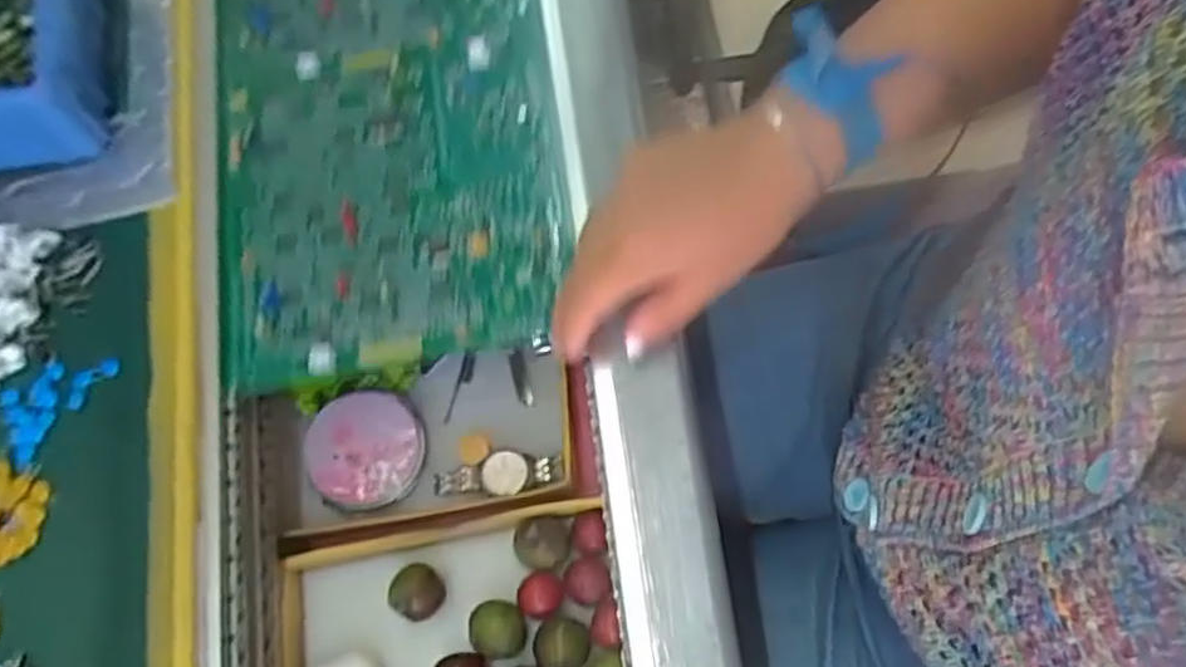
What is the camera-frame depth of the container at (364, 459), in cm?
49.3
